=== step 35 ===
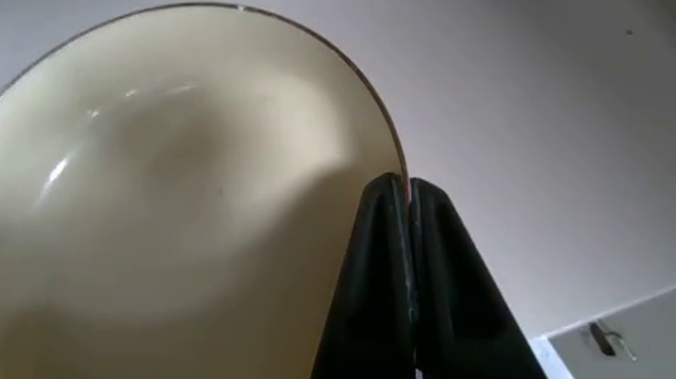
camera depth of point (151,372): 15 centimeters
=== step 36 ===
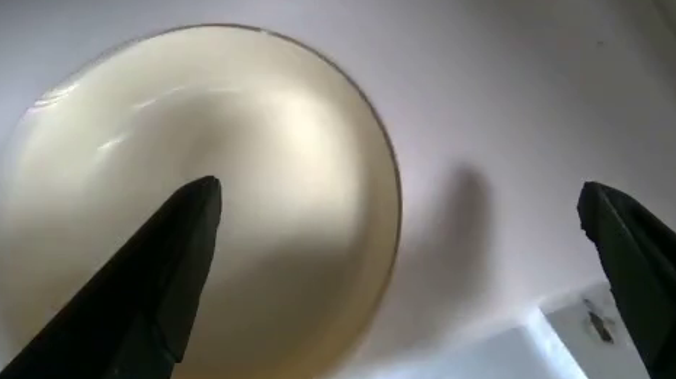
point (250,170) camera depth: 19 centimeters
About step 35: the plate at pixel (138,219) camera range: 17 centimeters
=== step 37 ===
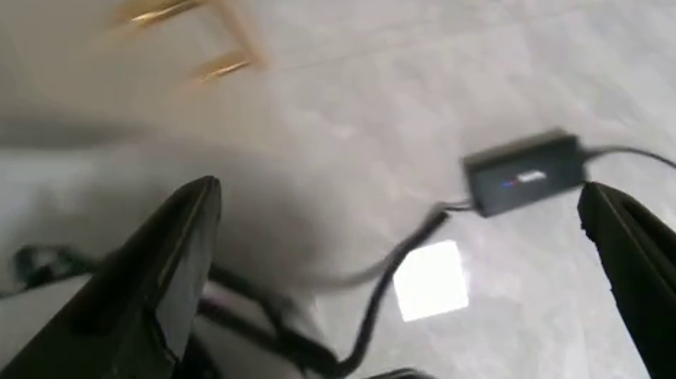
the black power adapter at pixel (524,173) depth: 87 centimeters
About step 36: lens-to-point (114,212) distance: 18 centimeters
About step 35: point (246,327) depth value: 16 centimeters
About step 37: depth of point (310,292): 89 centimeters
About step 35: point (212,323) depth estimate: 16 centimeters
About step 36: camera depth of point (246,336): 17 centimeters
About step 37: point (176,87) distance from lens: 81 centimeters
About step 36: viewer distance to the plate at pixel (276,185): 19 centimeters
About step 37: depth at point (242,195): 85 centimeters
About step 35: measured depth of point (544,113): 16 centimeters
